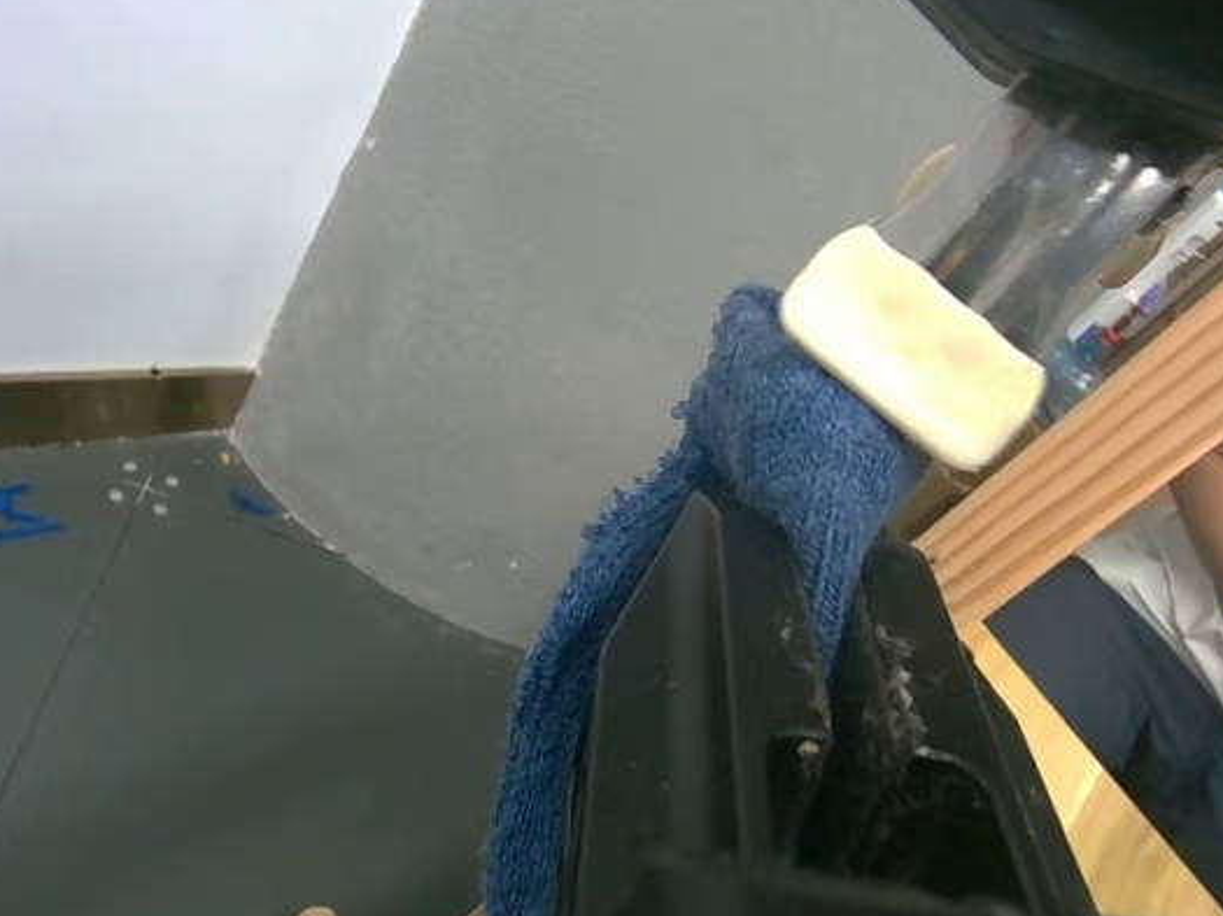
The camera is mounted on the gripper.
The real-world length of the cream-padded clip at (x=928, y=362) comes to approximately 0.8 in.
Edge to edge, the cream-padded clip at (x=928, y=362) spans 0.4 in.
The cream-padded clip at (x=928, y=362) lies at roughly 2.9 in from the camera.
